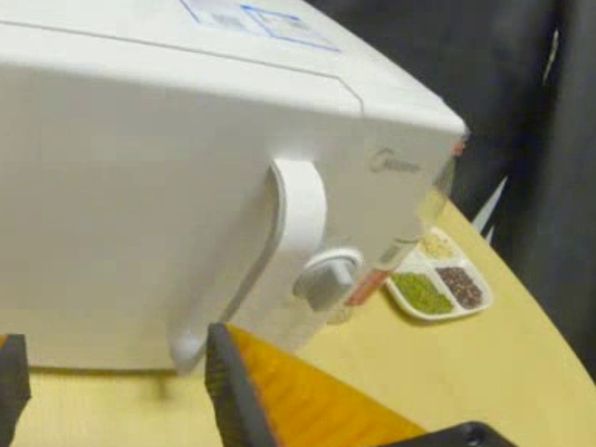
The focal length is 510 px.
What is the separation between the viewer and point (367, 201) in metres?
0.257

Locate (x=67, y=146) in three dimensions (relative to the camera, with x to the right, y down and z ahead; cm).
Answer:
(-8.7, -3.3, 17.1)

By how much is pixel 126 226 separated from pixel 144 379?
184 millimetres

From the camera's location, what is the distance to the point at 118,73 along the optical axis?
0.523 ft

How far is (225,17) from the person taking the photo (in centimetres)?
25.4

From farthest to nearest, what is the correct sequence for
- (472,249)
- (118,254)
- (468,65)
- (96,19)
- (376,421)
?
(468,65)
(472,249)
(118,254)
(96,19)
(376,421)

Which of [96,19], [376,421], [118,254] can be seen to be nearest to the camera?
[376,421]

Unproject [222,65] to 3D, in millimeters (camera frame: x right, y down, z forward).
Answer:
(-29, -73, 191)

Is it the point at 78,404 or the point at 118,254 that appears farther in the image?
the point at 78,404

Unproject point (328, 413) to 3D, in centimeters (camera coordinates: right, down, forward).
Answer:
(1.1, 5.1, 11.2)

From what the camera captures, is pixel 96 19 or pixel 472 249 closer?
pixel 96 19

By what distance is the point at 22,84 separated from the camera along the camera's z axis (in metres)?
0.146

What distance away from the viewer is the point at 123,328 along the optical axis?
0.279 m

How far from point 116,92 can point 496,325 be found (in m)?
0.557

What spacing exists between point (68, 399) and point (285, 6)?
0.355m

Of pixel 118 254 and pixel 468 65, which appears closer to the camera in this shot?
pixel 118 254

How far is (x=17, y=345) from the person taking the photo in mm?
131

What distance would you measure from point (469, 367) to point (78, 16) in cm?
51.0

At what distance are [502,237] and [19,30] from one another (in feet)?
3.659

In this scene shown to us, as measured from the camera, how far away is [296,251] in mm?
219

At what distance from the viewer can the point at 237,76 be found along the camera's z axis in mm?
189

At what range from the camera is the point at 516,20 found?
3.070ft

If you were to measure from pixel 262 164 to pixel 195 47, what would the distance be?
6.5 cm
